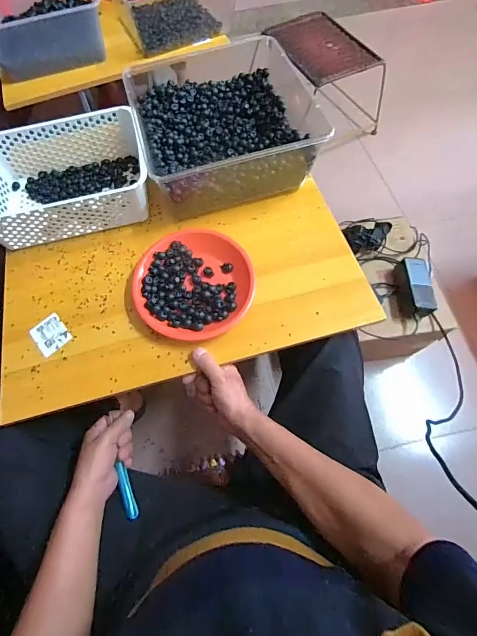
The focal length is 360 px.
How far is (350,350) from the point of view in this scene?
611 mm

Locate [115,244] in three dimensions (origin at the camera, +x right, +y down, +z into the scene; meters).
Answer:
(-0.225, -0.136, 0.626)

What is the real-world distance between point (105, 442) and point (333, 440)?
0.33 metres

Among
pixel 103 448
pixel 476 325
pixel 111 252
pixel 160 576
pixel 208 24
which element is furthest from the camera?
pixel 476 325

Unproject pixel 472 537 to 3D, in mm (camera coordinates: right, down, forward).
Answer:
(540, 494, 995)

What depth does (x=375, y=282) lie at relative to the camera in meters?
0.91

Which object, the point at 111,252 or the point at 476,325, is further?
the point at 476,325

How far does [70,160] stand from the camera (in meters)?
0.66

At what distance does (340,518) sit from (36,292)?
54.5 cm

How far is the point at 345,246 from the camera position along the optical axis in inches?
24.40

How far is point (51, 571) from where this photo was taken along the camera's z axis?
0.46m

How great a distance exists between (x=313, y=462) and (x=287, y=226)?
1.216ft

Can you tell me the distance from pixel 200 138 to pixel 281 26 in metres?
0.85

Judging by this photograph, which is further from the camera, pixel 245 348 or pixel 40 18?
pixel 40 18

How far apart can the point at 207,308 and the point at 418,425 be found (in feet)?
2.55

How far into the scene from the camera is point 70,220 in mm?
573

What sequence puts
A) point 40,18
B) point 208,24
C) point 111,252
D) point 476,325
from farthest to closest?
point 476,325, point 208,24, point 40,18, point 111,252

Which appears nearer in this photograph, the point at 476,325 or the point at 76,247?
the point at 76,247

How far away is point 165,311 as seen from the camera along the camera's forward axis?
564 millimetres

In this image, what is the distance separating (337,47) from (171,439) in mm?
1335

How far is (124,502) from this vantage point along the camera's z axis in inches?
22.33

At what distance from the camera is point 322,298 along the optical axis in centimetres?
58.9

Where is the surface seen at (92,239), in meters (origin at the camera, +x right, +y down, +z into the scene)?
(-0.269, -0.146, 0.626)
